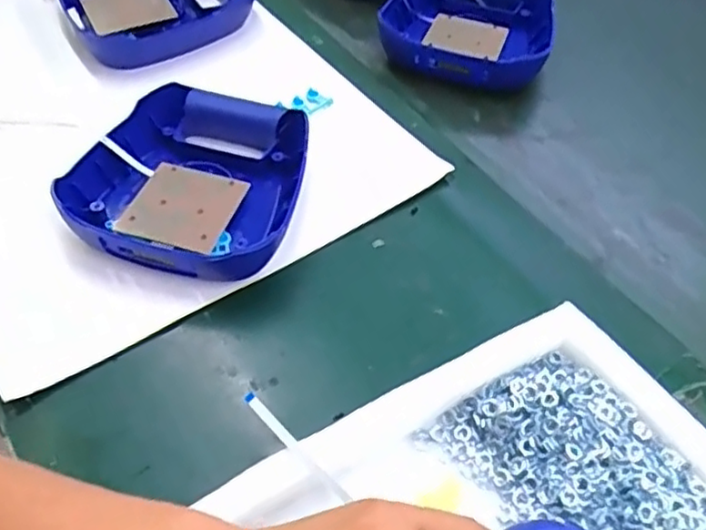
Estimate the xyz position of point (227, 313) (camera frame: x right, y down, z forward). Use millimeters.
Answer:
(-89, 35, 472)

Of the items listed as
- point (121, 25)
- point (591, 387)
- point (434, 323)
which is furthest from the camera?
point (121, 25)

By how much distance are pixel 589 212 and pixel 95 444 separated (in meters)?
0.410

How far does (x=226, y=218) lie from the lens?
494mm

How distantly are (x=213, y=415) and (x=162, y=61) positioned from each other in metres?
0.386

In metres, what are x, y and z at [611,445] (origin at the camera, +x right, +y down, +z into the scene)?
(0.147, 0.103, 0.378)

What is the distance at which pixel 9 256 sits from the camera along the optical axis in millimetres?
1119

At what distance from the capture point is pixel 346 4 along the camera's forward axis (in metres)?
0.836

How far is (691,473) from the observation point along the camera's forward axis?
0.369 meters

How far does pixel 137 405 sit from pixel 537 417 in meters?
0.243

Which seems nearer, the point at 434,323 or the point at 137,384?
the point at 137,384

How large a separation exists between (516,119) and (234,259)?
0.321 metres

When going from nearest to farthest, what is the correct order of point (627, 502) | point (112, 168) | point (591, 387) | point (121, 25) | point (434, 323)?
point (627, 502), point (591, 387), point (434, 323), point (112, 168), point (121, 25)

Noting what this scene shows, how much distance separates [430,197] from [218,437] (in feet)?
0.846

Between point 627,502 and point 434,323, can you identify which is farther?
point 434,323

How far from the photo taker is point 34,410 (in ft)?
1.363

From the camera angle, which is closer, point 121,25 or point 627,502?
point 627,502

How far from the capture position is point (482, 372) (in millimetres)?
408

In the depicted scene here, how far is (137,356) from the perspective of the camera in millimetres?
443

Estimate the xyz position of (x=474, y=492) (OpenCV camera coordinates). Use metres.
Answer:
(0.069, 0.129, 0.377)

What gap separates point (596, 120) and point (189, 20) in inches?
15.90

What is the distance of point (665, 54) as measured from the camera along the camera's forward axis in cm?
71.3

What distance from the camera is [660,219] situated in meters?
0.550
